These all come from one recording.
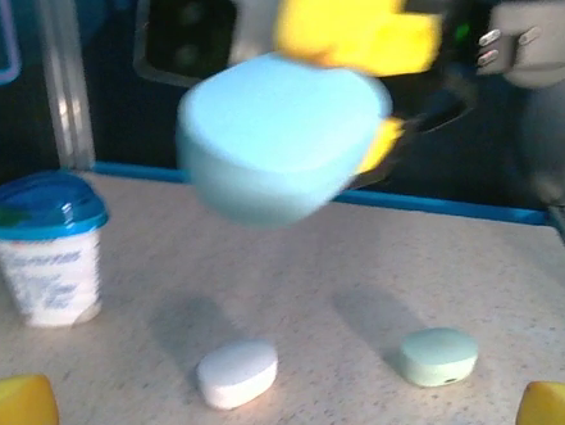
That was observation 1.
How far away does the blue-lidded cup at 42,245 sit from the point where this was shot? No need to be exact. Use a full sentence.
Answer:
The blue-lidded cup at 42,245 lies at roughly 37 cm from the camera.
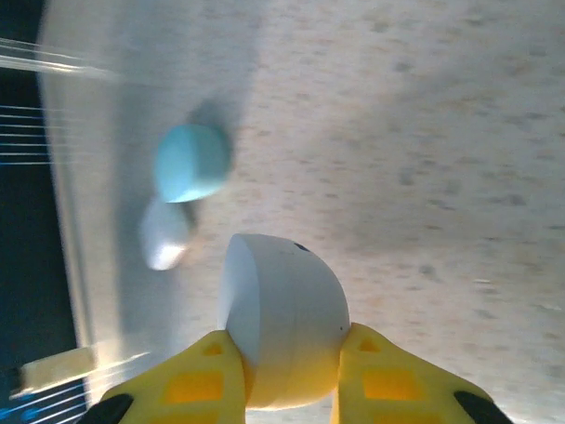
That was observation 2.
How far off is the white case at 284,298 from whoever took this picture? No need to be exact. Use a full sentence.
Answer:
The z-distance from the camera to the white case at 284,298 is 8 cm.
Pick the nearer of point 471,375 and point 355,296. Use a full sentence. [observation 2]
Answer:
Of point 471,375 and point 355,296, the one in front from the camera's view is point 471,375.
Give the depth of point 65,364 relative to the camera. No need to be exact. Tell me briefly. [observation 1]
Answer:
The depth of point 65,364 is 37 cm.
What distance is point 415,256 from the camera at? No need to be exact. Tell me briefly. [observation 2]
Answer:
The range from the camera to point 415,256 is 12 cm.
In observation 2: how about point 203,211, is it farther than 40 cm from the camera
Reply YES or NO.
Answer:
NO
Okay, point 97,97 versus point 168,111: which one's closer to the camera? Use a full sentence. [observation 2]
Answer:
Of the two, point 97,97 and point 168,111, the one nearest the camera is point 168,111.
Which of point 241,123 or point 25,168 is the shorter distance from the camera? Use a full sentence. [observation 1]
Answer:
Of point 241,123 and point 25,168, the shallower in depth is point 241,123.
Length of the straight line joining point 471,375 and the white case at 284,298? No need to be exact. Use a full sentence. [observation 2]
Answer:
In the real scene, point 471,375 and the white case at 284,298 are separated by 7 cm, point to point.
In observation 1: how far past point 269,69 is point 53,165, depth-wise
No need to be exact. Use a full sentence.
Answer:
The additional distance from the camera to point 53,165, beyond point 269,69, is 68 cm.
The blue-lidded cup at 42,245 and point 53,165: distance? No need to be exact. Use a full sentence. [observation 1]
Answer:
The estimated distance from point 53,165 to the blue-lidded cup at 42,245 is 48 cm.
